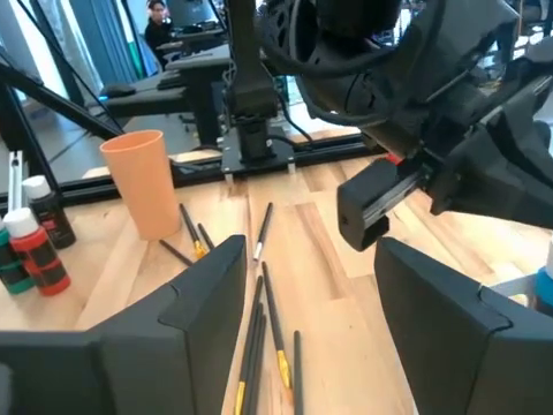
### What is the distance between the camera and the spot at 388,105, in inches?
Depth: 8.7 in.

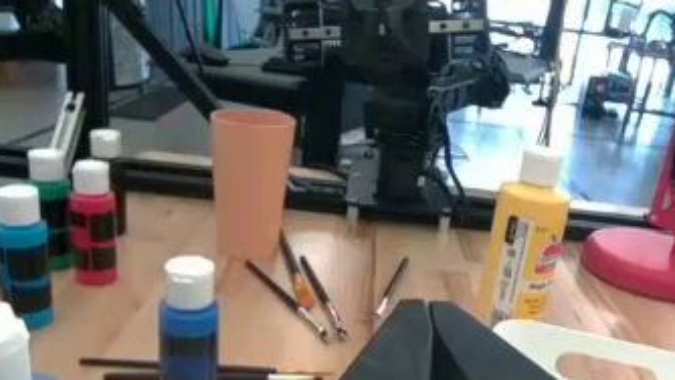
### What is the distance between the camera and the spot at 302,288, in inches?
Depth: 22.2 in.

